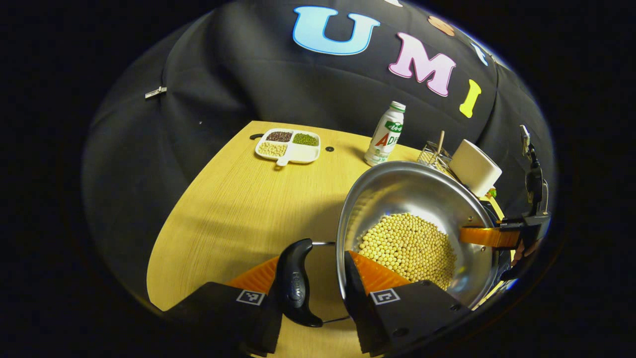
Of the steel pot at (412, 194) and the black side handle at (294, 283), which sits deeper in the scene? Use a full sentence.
Between the black side handle at (294, 283) and the steel pot at (412, 194), the one that lies farther from the camera is the steel pot.
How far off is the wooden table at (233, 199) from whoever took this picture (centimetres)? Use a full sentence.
Relative to the camera, the wooden table at (233, 199) sits at a depth of 26 cm.
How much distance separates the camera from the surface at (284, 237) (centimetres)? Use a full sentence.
The surface at (284, 237) has a depth from the camera of 22 cm.
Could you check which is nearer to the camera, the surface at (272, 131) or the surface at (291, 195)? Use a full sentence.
Comparing how far the surface at (272, 131) and the surface at (291, 195) are from the camera, the nearer is the surface at (291, 195).
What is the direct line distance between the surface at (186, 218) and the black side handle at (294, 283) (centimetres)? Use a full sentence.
The vector from the surface at (186, 218) to the black side handle at (294, 283) has a length of 24 cm.
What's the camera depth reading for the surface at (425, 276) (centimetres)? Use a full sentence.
Along the camera's viewing axis, the surface at (425, 276) is 15 cm out.
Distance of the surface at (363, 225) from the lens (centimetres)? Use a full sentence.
From where the picture was taken, the surface at (363, 225) is about 20 cm away.
